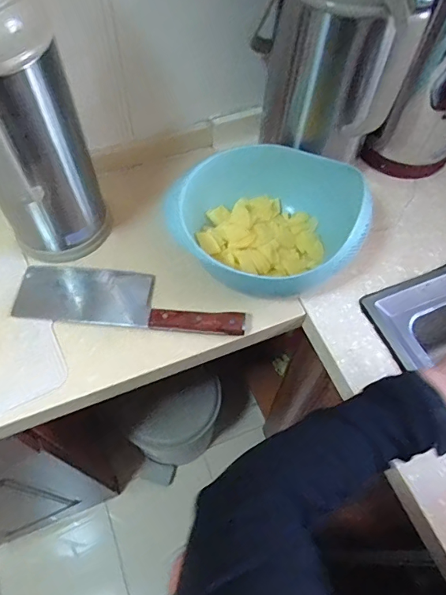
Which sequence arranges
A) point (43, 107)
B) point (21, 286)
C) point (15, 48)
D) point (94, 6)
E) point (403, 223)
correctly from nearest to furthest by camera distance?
1. point (15, 48)
2. point (43, 107)
3. point (94, 6)
4. point (21, 286)
5. point (403, 223)

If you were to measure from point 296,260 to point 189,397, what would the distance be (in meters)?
0.586

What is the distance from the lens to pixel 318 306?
0.582 metres

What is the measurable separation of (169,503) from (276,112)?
3.596ft

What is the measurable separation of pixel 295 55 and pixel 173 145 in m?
0.259

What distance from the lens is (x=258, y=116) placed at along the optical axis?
69.1 centimetres

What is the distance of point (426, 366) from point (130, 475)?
99.2cm

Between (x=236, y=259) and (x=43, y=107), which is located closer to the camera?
(x=43, y=107)

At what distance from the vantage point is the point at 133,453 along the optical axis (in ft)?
4.132

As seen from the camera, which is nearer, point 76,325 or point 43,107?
point 43,107

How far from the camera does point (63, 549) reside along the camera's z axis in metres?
1.652

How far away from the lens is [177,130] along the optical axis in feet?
2.340

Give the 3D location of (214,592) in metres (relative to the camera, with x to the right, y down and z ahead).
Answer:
(-0.004, 0.136, 0.203)

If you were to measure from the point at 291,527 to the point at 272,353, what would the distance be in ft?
3.351

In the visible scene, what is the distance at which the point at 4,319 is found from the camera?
1.847 ft

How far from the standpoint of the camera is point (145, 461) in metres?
1.269

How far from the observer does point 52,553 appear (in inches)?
64.68

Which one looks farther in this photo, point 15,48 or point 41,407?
point 41,407

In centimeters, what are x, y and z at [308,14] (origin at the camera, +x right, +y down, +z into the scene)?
(9.5, -31.5, 49.0)

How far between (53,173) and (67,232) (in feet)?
0.297

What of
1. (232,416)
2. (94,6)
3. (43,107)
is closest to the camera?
(43,107)

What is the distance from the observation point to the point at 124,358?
0.557m

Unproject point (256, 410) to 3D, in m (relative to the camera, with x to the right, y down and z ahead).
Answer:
(0.099, 0.334, 1.309)
